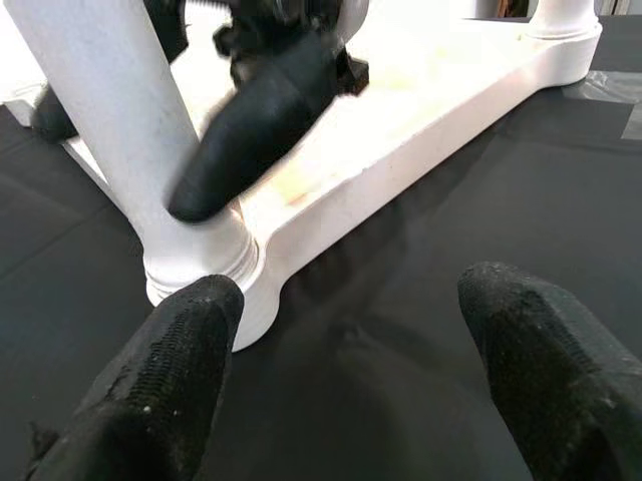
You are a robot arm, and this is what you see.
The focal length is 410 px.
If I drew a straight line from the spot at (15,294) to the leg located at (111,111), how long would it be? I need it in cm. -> Approximately 20.5 cm.
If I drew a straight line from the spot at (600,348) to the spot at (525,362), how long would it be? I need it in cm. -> Approximately 1.3 cm.
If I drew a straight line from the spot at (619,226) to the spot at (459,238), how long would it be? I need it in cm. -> Approximately 8.3 cm.
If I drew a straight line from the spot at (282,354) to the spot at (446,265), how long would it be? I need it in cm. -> Approximately 9.9 cm.
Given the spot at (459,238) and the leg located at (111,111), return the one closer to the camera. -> The leg located at (111,111).
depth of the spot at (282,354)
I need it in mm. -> Approximately 196 mm.
